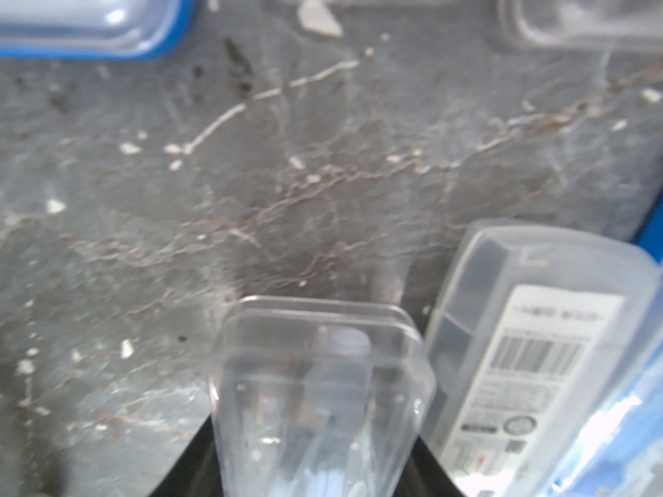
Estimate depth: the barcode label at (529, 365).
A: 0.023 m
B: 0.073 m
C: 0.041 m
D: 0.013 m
B
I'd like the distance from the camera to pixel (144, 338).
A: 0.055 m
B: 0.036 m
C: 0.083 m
C
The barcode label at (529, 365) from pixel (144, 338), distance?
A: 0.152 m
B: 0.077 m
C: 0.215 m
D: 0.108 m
D
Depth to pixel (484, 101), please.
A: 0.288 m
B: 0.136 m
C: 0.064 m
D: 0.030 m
C
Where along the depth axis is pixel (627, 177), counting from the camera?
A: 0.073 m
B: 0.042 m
A
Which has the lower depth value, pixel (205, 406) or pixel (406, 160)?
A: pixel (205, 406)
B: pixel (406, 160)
B
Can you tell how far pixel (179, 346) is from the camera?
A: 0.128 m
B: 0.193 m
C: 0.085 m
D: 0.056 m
C
